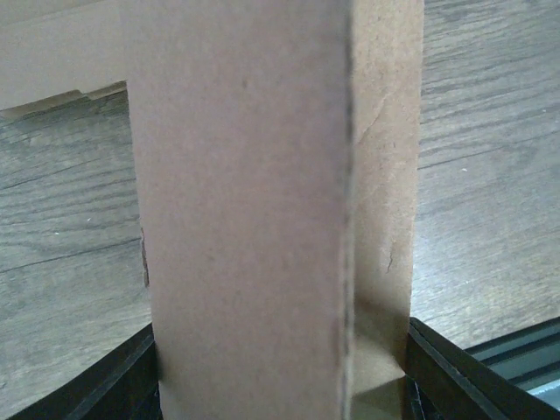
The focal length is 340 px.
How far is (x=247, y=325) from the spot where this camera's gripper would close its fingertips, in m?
0.022

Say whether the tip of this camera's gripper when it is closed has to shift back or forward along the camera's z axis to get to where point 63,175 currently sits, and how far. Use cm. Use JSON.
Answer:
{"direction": "forward", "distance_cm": 15.4}

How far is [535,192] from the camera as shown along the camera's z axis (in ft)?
1.022

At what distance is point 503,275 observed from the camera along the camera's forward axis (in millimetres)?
318

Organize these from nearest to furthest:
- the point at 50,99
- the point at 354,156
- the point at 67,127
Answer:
1. the point at 354,156
2. the point at 50,99
3. the point at 67,127

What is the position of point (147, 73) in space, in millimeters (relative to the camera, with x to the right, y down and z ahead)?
(-30, -31, 74)

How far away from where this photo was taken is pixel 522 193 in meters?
0.310

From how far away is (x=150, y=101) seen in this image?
7.6 centimetres

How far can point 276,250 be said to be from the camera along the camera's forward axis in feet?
0.240

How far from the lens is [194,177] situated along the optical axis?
7.4 centimetres

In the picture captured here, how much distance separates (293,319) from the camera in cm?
7.5

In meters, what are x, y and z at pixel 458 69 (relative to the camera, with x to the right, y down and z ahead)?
(0.147, -0.121, 0.285)

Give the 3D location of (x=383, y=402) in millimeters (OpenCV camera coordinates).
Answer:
(23, 44, 79)

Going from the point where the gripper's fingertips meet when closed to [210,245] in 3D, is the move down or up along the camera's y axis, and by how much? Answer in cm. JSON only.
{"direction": "up", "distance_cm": 2.8}

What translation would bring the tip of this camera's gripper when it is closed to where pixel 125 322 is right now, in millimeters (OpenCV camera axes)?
(-126, 52, 174)

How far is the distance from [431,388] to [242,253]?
45 mm

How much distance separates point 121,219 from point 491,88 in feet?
1.062

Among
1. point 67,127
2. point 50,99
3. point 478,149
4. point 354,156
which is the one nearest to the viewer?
point 354,156

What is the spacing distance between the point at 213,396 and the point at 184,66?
0.243 ft

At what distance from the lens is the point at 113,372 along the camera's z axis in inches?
2.46

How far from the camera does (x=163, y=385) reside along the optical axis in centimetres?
7.7

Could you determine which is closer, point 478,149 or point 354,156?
point 354,156

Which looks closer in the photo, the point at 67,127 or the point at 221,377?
the point at 221,377

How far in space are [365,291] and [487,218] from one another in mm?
283

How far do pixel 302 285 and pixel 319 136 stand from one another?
31 millimetres

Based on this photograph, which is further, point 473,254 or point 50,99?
point 473,254

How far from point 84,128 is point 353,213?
24.5 centimetres
